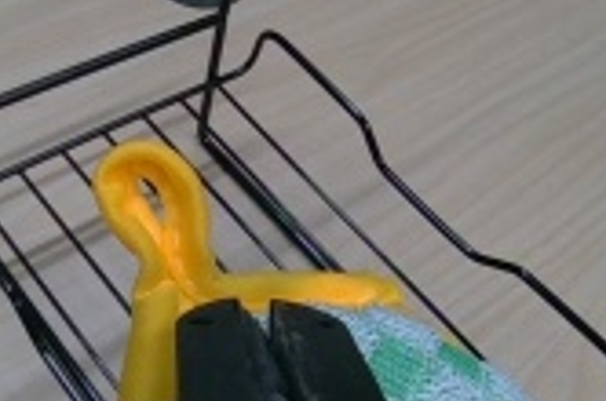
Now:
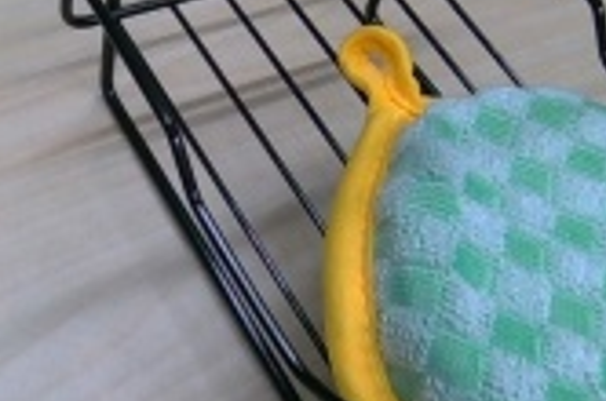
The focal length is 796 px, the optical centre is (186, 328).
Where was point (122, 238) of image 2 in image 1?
[5, 368]
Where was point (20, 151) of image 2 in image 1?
out of view
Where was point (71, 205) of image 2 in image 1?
out of view
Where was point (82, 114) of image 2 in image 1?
out of view
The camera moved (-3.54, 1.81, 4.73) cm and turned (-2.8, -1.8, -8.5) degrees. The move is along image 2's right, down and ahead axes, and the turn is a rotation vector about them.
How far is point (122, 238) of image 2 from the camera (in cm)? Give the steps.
In image 1: (5, 368)
Lens distortion: small
With the camera's turn undone = (5, 368) rotated by (2.8, 1.8, 8.5) degrees = (30, 304)
Parallax in x = 30 - 122 = -92 px
Pixels from centre = 30 - 186 = -156 px
Depth = (focal length * move right - pixels from centre * move ahead) / parallax = (796 * (-3.54) - (-156) * 4.73) / (-92) = (-2817.84 - (-737.88)) / (-92) = -2079.96 / (-92) = 22.6 cm
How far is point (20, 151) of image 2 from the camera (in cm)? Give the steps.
In image 1: out of view, so can't triangulate
Depth ≈ 23.7 cm
